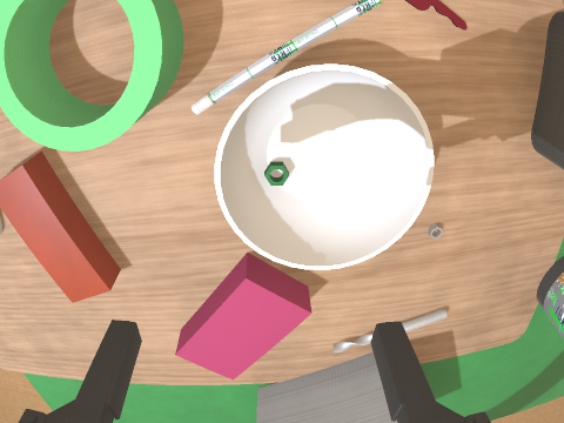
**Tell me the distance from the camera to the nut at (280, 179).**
22.2 centimetres.

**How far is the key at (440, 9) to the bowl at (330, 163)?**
11.8 centimetres.

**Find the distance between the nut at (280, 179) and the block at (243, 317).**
10.3 centimetres.

